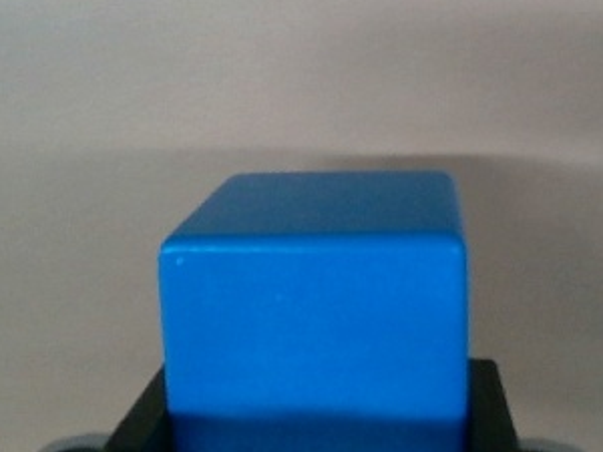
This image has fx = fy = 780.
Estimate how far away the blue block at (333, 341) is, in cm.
13.2
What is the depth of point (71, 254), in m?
0.238
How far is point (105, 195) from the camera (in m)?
0.233
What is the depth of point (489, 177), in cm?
21.9
